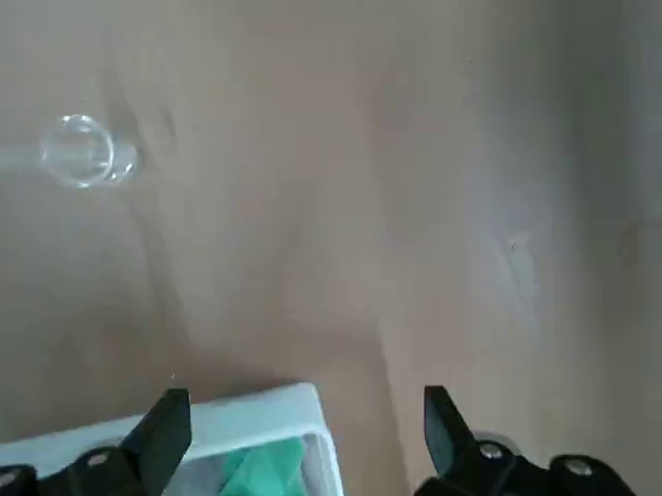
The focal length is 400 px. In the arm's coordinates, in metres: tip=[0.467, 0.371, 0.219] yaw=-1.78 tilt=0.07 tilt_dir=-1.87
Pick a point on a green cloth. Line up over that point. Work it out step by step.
Green cloth: at (267, 469)
Spot straight below the gripper: (306, 280)
Gap right in the image ~ -0.038 m
Gap up in the image ~ -0.163 m
Image right, in the arm's axes = (cos(yaw), sin(yaw)) = (cos(-1.78), sin(-1.78)) = (-0.208, -0.978)
Image up, in the arm's axes = (-sin(yaw), cos(yaw)) = (0.978, -0.208)
Move = gap right * image right + gap up * image up = -0.038 * (-0.208, -0.978) + (-0.163) * (0.978, -0.208) = (-0.152, 0.071) m
New position = tip + move = (0.467, 0.371) + (-0.152, 0.071) = (0.315, 0.442) m
Distance to move = sqrt((-0.152)**2 + 0.071**2) = 0.168 m
Lined up already (within 0.02 m)? 0.168 >= 0.02, so no
